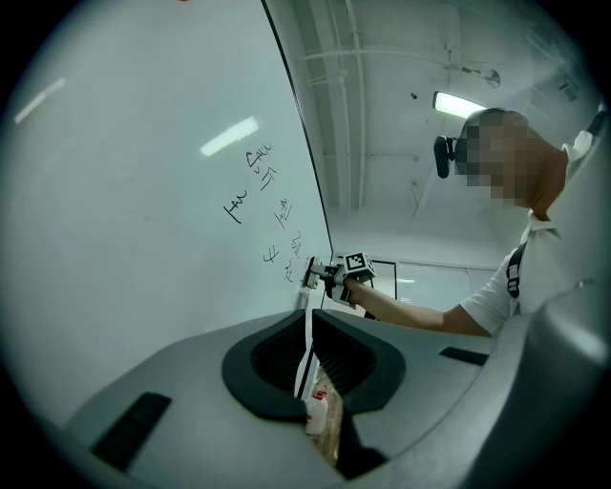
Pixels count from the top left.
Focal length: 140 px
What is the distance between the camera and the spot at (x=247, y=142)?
roughly 19.1 cm
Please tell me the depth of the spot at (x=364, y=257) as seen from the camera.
roughly 39.7 cm
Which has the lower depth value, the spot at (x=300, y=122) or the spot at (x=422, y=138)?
the spot at (x=300, y=122)
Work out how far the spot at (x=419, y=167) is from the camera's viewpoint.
roughly 180.2 cm
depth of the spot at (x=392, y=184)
roughly 221.3 cm
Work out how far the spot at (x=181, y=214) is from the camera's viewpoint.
roughly 11.8 cm
